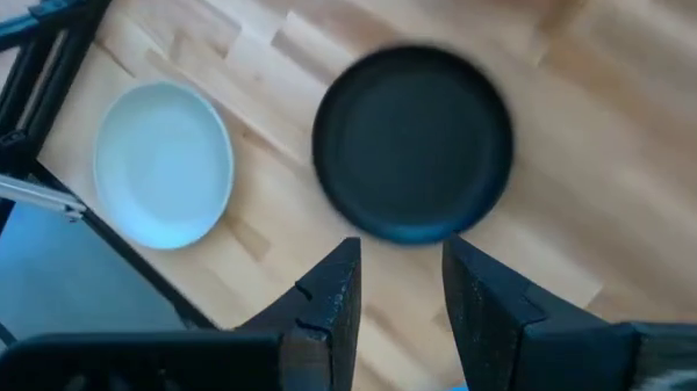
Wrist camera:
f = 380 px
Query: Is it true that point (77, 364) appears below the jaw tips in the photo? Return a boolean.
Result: true
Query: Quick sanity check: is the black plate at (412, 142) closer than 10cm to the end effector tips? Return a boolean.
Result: false
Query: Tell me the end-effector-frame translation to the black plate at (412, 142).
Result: right: 3.5cm; down: 3.4cm; forward: 27.8cm
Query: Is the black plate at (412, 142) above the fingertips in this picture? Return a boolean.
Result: true
